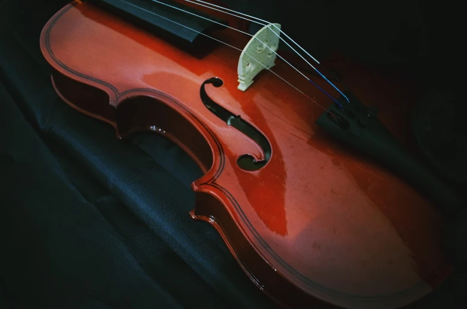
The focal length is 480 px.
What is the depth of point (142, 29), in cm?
30.8
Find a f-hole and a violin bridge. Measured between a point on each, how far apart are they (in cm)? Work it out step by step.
F-hole: pixel (239, 126), depth ≈ 25.9 cm
Violin bridge: pixel (258, 54), depth ≈ 27.1 cm
Difference across the image ≈ 4.2 cm
Depth difference = 27.1 - 25.9 = 1.2 cm
Distance = sqrt(difference across the image^2 + depth difference^2) = sqrt(4.2^2 + 1.2^2) = 4.4 cm
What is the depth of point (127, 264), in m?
0.272
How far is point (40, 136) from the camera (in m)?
0.322
